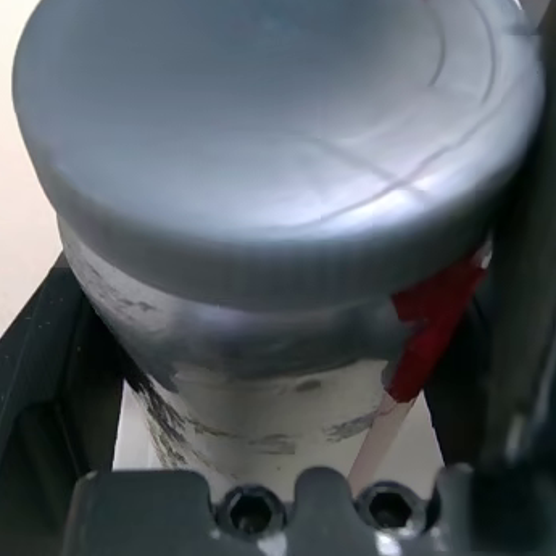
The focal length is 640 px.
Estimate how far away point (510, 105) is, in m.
0.062
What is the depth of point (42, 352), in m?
0.087
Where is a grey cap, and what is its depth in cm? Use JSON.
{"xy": [279, 102], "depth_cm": 6.2}
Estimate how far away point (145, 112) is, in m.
0.064
